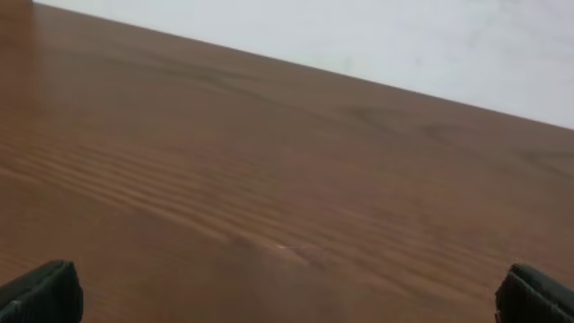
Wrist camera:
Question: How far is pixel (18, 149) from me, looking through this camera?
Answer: 395 millimeters.

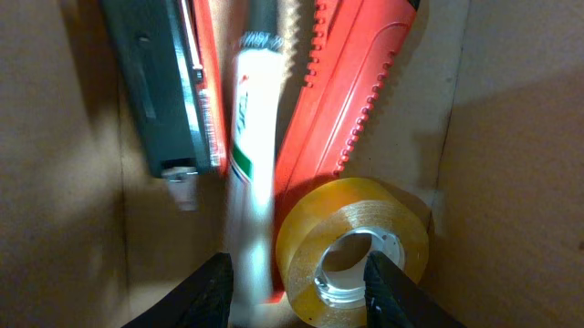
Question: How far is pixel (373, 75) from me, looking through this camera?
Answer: 99 millimeters.

